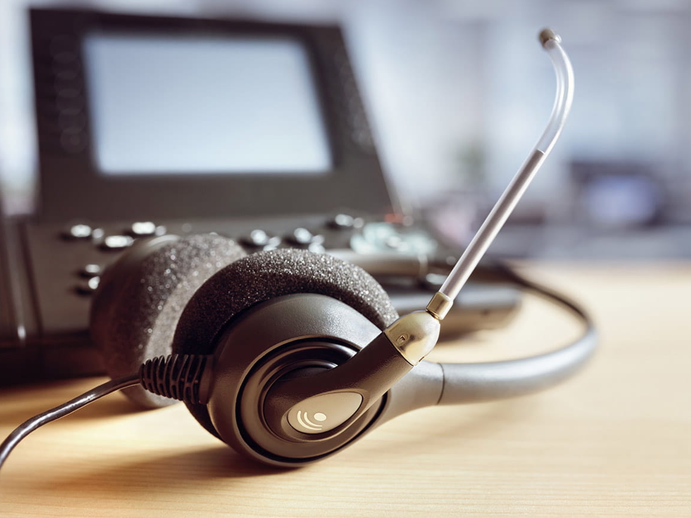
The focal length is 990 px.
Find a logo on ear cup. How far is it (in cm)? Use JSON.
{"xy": [323, 411], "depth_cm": 25.0}
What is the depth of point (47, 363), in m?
0.34
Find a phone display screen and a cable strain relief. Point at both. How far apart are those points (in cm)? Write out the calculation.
Phone display screen: pixel (202, 106), depth ~ 47.2 cm
Cable strain relief: pixel (175, 376), depth ~ 25.3 cm
Gap across the image ~ 10.2 cm
Depth gap = 47.2 - 25.3 = 21.9 cm
Straight-line distance = sqrt(gap across the image**2 + depth gap**2) = sqrt(10.2**2 + 21.9**2) = 24.2 cm
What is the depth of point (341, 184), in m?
0.47
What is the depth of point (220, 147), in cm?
46.5
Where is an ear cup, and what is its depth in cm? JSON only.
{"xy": [267, 287], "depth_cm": 25.8}
